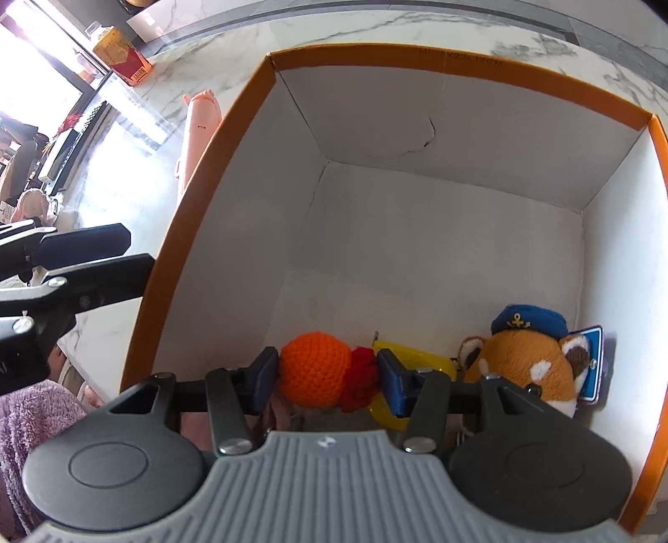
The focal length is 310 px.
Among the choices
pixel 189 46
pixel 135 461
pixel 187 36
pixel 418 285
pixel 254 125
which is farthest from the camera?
pixel 187 36

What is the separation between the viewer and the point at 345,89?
15.2 cm

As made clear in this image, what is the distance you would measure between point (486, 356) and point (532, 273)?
3.07 inches

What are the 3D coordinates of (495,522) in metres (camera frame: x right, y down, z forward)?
(0.026, 0.039, 0.033)

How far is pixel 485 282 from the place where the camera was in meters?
0.18

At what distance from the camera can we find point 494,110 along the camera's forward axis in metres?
0.13

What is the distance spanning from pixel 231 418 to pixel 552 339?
0.462 ft

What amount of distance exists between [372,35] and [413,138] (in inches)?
8.90

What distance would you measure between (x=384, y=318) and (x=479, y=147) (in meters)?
0.12

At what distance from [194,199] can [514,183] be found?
0.19 meters

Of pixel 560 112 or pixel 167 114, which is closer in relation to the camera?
pixel 560 112

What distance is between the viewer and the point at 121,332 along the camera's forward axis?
26.5 centimetres

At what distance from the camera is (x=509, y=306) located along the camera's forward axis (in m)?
0.14

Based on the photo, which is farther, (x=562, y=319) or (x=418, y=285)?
(x=418, y=285)

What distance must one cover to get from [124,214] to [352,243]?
289mm

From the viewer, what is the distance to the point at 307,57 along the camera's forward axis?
0.14 metres

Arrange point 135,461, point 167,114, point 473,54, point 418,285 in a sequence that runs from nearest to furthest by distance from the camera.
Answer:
1. point 135,461
2. point 473,54
3. point 418,285
4. point 167,114

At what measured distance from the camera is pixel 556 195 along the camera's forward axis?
166 mm

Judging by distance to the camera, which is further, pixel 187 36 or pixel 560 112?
pixel 187 36

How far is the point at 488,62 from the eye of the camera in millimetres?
102

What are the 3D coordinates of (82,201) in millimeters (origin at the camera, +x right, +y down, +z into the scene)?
(-400, -128, 371)

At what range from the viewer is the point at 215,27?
1.23 m

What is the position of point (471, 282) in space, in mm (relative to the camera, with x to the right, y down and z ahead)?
(90, 1, 185)
